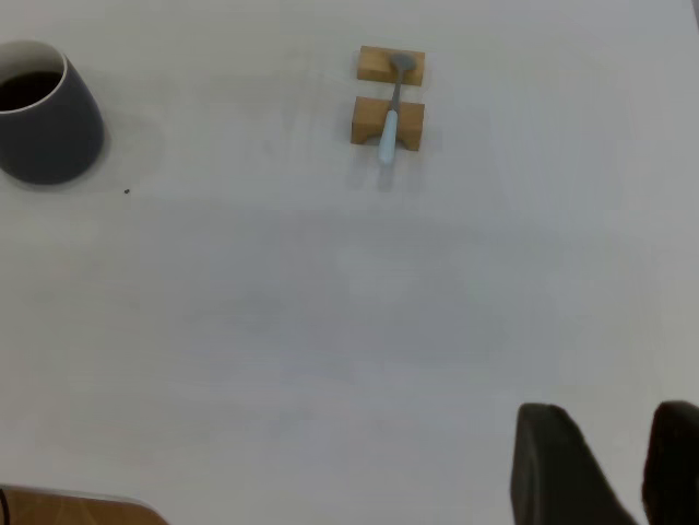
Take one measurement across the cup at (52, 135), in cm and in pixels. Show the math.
Real size: about 10.6 cm
Opposite edges: (52, 47), (52, 184)
Size in the image = 184 - 47 = 137 px
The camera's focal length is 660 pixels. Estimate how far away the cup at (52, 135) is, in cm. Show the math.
Depth = focal length * real size / size in the image = 660 * 10.6 / 137 = 51.1 cm
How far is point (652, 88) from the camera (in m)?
0.628
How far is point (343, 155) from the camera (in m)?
0.580
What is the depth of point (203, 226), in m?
0.540
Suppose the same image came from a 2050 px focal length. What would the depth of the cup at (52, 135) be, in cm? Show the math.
Depth = focal length * real size / size in the image = 2050 * 10.6 / 137 = 158.6 cm
